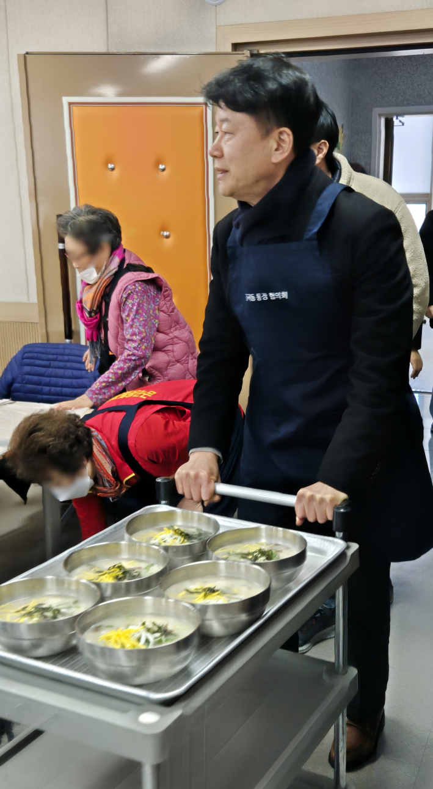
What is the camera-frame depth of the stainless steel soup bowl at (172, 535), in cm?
128.3
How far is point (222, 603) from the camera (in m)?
0.932
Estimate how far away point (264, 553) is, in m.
1.180
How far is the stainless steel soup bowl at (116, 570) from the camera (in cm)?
112.5
